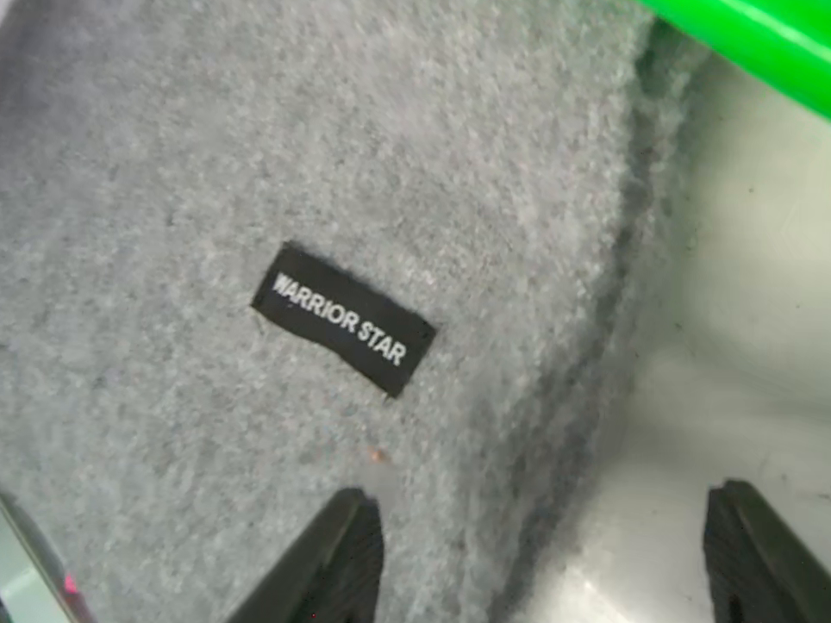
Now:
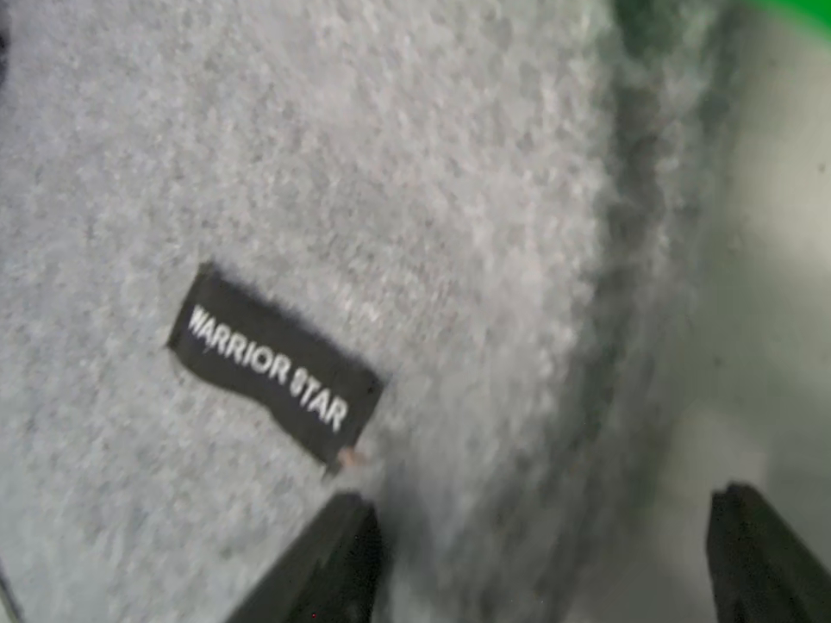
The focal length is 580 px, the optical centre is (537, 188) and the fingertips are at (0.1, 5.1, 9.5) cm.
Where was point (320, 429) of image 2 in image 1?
[383, 365]
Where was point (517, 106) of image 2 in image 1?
[570, 122]
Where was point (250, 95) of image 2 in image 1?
[336, 115]
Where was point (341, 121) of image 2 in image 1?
[416, 136]
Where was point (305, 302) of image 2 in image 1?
[375, 271]
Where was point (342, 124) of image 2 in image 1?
[416, 138]
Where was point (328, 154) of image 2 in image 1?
[400, 160]
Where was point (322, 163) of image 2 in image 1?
[395, 166]
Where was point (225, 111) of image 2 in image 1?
[313, 126]
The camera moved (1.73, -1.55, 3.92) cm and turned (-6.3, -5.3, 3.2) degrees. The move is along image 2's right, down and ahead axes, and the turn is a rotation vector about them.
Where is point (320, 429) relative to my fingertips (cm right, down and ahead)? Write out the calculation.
Same point in image 1: (383, 365)
Lens distortion: small
With the camera's turn undone = (383, 365) rotated by (6.3, 5.3, -3.2) degrees = (450, 301)
Shift in x = 450 - 320 = 130 px
Pixels from centre = 450 - 537 = -87 px
Depth = (focal length × move right - pixels from centre × move ahead) / shift = (580 × 1.73 - (-87) × 3.92) / 130 = (1003.4 - (-341.04)) / 130 = 1344.44 / 130 = 10.3 cm
Right of the camera ≈ -3.9 cm
Down from the camera ≈ 4.0 cm
From the fingertips = (right, down, depth) - fingertips = (-3.9, 4.0, 10.3) - (0.1, 5.1, 9.5) = (-4.0, -1.1, 0.8) cm
Between the fingers? maybe
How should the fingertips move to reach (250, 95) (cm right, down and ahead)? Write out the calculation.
Same point in image 1: (336, 115)
Lens distortion: small
With the camera's turn undone = (336, 115) rotated by (6.3, 5.3, -3.2) degrees = (386, 62)
Shift in x = 386 - 250 = 136 px
Pixels from centre = 386 - 537 = -151 px
Depth = (focal length × move right - pixels from centre × move ahead) / shift = (580 × 1.73 - (-151) × 3.92) / 136 = (1003.4 - (-591.92)) / 136 = 1595.32 / 136 = 11.7 cm
Right of the camera = (x - centre x) × depth / focal length = (250 - 537) × 11.7 / 580 = -5.8 cm
Down from the camera = (y - centre y) × depth / focal length = (95 - 188) × 11.7 / 580 = -1.9 cm
From the fingertips = (right, down, depth) - fingertips = (-5.8, -1.9, 11.7) - (0.1, 5.1, 9.5) = (-5.9, -7.0, 2.2) cm
Between the fingers? no
